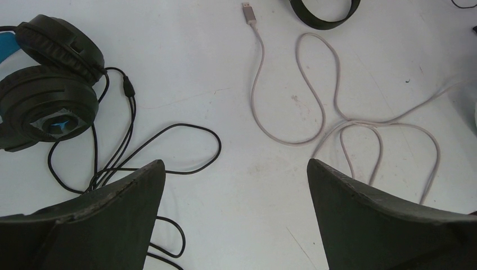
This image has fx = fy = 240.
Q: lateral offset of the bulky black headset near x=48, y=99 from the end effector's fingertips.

left by 8.3 inches

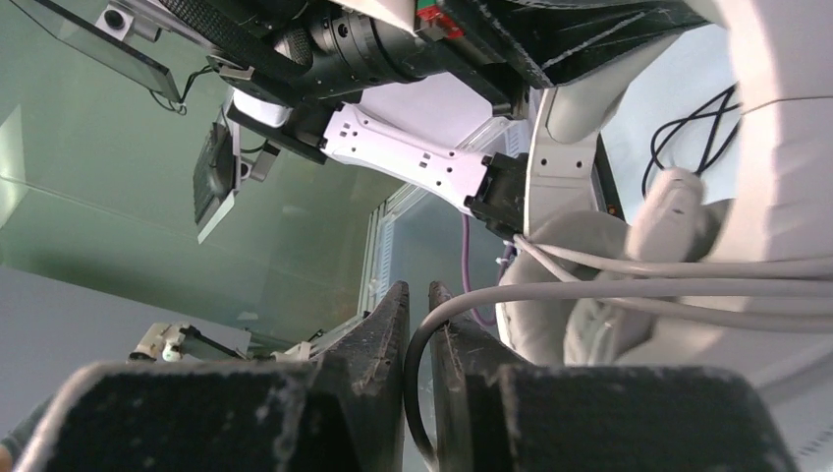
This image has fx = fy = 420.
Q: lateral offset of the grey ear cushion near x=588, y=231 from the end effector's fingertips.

right by 3.5 inches

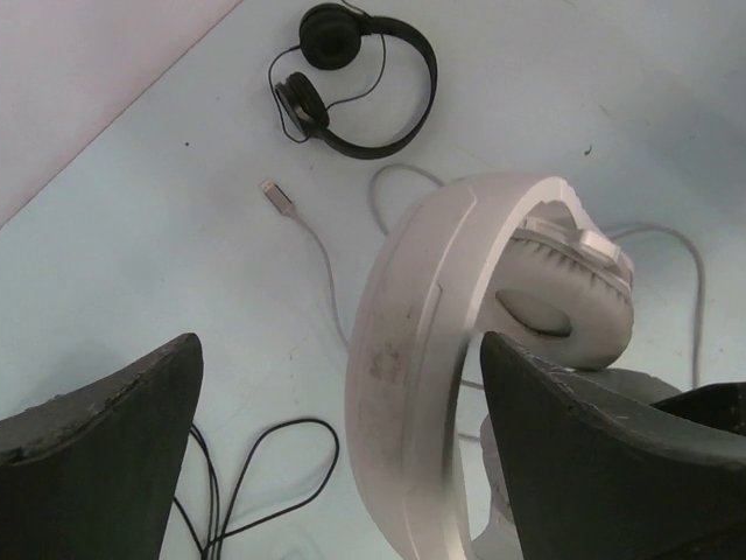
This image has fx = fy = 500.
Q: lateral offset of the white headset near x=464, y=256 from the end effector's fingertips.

right by 1.4 inches

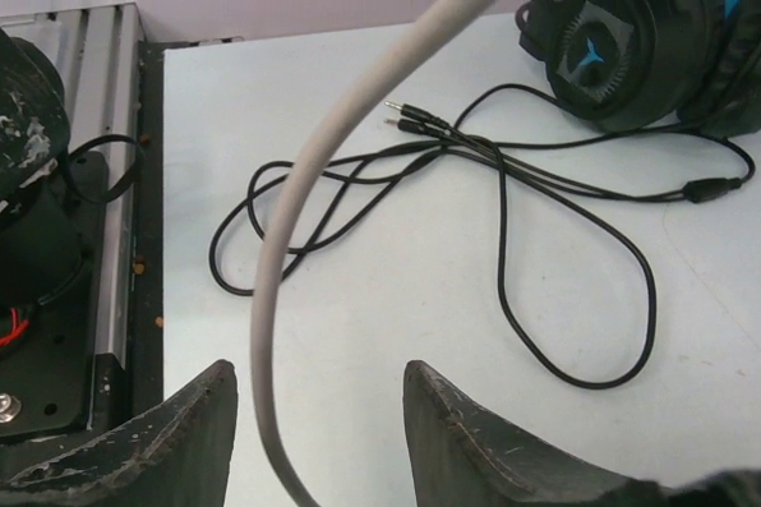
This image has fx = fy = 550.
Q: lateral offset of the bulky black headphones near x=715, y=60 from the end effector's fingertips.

right by 9.2 inches

